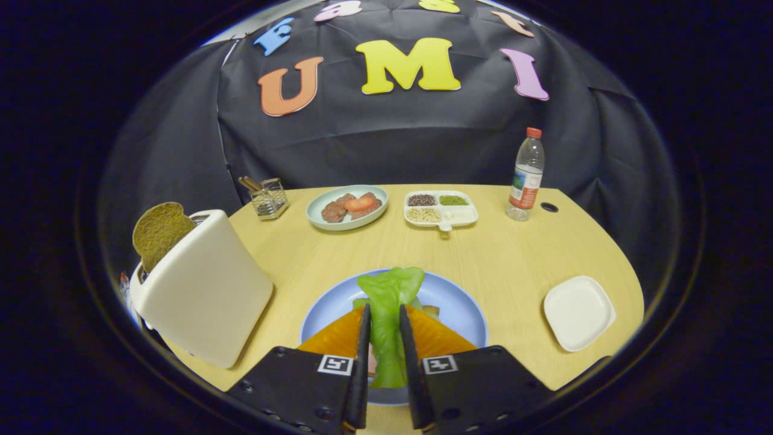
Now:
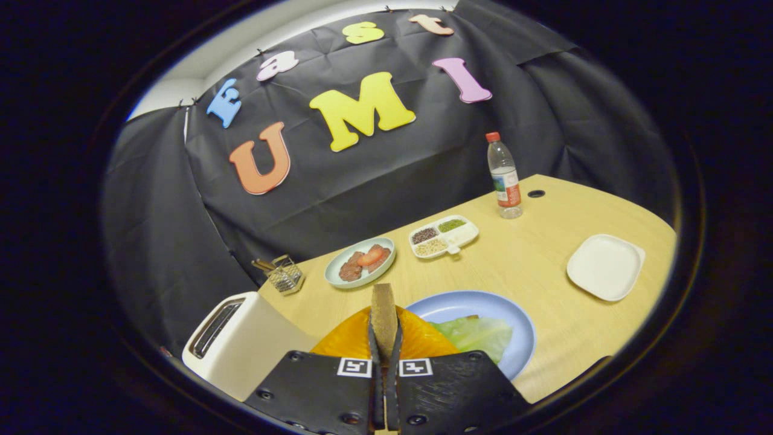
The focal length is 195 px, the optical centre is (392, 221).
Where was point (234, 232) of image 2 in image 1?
[236, 151]
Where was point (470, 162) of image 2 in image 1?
[498, 149]
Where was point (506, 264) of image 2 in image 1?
[489, 262]
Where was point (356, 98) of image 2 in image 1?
[406, 53]
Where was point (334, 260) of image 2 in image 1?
[323, 195]
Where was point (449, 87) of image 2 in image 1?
[507, 74]
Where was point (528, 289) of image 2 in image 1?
[500, 298]
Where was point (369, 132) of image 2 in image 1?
[407, 85]
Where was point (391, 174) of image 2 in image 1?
[414, 130]
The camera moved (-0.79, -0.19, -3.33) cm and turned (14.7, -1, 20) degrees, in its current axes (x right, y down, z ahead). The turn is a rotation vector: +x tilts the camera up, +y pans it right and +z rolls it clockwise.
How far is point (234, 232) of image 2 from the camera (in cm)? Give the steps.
Match in image 1: (236, 151)
Lens distortion: too large to triangulate
Depth ~ 73.3 cm
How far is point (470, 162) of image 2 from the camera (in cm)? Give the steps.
Match in image 1: (498, 149)
Lens distortion: too large to triangulate
Depth ~ 70.9 cm
